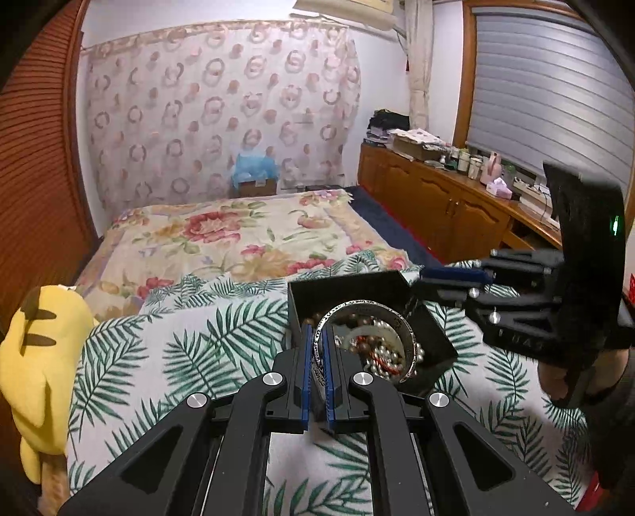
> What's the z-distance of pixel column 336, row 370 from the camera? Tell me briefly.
From where the picture was taken, pixel column 336, row 370 is about 87 mm away.
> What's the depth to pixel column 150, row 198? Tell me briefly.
Pixel column 150, row 198 lies at roughly 1609 mm from the camera.
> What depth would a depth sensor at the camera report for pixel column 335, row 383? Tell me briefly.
In camera coordinates, pixel column 335, row 383 has a depth of 80 mm.
